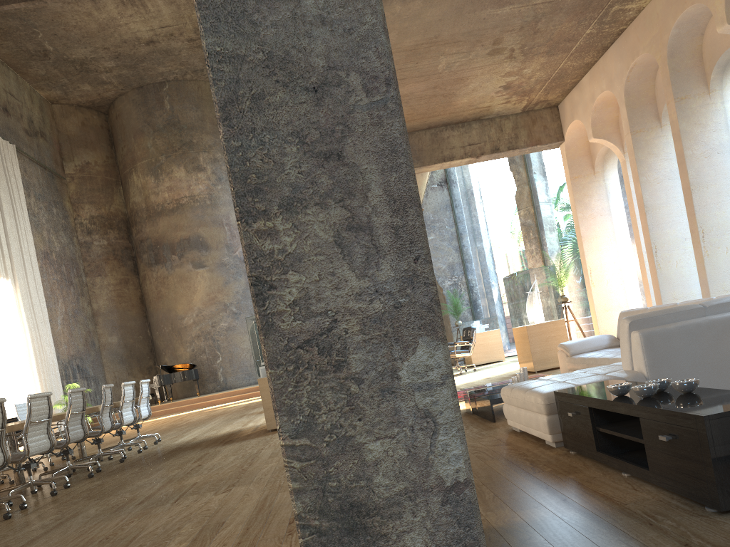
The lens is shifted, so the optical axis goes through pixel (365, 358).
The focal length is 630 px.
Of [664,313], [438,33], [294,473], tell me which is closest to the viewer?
[294,473]

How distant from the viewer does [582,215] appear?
9396 millimetres

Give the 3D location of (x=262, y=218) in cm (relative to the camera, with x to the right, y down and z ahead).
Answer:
(-25, -34, 150)

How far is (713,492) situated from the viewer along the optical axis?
2.27 metres

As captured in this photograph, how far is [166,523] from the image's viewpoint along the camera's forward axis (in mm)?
3922

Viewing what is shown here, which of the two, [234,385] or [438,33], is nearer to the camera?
[438,33]

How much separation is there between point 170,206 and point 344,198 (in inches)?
887

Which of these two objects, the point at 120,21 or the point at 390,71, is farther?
the point at 120,21

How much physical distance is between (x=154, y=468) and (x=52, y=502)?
1.22 meters

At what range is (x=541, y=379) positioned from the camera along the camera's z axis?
464 cm

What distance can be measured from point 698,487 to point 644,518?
0.76ft

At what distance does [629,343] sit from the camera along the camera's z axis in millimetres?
4081

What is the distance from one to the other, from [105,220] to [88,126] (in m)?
3.52

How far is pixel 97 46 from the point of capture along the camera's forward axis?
759 inches

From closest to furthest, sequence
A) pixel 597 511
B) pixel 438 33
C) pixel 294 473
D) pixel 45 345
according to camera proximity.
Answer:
1. pixel 294 473
2. pixel 597 511
3. pixel 438 33
4. pixel 45 345

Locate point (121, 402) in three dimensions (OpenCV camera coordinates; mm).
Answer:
(-3391, 622, 8727)

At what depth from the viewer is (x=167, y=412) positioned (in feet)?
65.3

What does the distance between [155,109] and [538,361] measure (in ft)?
61.2

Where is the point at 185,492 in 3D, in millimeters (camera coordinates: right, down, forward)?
(-1402, 1052, 4899)

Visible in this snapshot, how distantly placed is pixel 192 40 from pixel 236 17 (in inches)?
839

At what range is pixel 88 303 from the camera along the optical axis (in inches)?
875

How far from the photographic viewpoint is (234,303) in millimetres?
22680
